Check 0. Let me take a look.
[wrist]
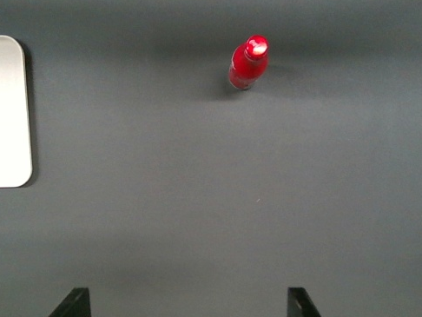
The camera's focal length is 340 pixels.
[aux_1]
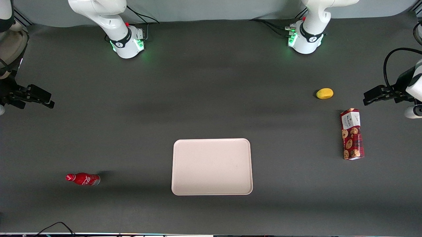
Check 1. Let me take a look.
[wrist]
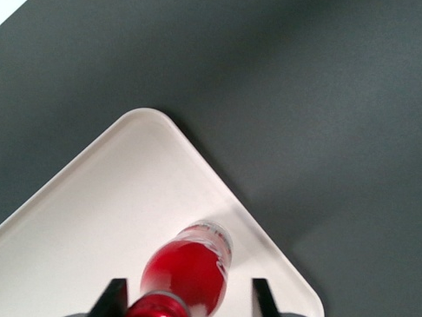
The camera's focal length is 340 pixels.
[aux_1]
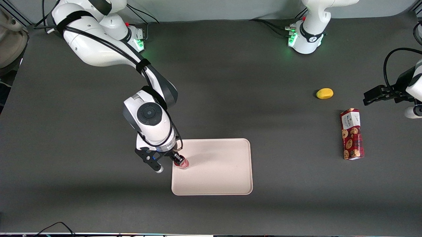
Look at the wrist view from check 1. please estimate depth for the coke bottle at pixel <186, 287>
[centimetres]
16.4 centimeters
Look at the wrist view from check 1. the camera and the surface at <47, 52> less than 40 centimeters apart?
Yes
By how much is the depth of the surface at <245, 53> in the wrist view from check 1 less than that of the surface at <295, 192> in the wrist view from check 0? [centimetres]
29.4 centimeters
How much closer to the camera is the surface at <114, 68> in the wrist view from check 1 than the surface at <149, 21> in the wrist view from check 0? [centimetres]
26.8 centimeters
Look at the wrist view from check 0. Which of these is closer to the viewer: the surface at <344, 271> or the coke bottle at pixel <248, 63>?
The coke bottle at pixel <248, 63>
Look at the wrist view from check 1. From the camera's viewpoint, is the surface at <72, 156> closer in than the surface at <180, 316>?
No
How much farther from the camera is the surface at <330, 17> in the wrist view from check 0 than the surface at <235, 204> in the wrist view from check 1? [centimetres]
29.4 centimeters
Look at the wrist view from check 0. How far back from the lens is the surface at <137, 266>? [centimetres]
61.2 centimeters
